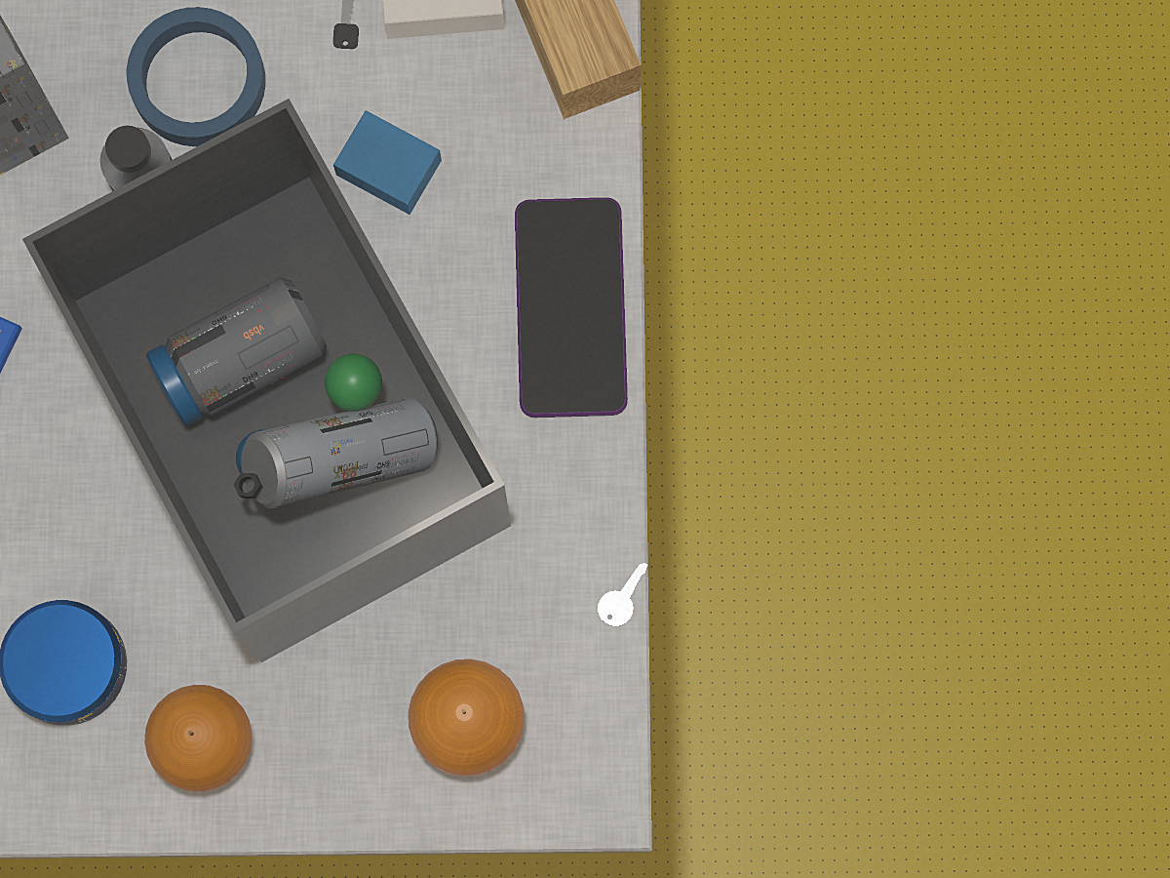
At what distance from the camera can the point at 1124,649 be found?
2.86 metres

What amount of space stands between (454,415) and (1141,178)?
1.24m

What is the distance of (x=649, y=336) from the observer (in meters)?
2.92

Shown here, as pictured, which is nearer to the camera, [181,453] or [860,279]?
[181,453]

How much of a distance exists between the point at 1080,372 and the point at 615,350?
0.97m

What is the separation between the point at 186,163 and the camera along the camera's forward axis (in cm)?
193.5

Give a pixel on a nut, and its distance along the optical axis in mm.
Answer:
[241, 482], 1962 mm

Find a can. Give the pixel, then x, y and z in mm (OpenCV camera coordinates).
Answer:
(340, 452), at (-166, 9, 1972)

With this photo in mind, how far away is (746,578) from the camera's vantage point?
2.87 m

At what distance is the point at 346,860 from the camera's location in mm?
2820

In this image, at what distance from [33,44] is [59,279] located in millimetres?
208

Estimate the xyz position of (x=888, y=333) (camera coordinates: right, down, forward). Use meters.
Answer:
(0.306, -0.107, 2.919)

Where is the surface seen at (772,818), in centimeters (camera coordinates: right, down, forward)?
(18.3, 37.0, 282.7)

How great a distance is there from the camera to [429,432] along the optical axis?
2018 millimetres

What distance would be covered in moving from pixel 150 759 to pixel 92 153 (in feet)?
1.47

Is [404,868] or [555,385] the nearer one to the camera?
[555,385]

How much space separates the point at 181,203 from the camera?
2006mm

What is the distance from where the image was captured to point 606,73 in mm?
2056
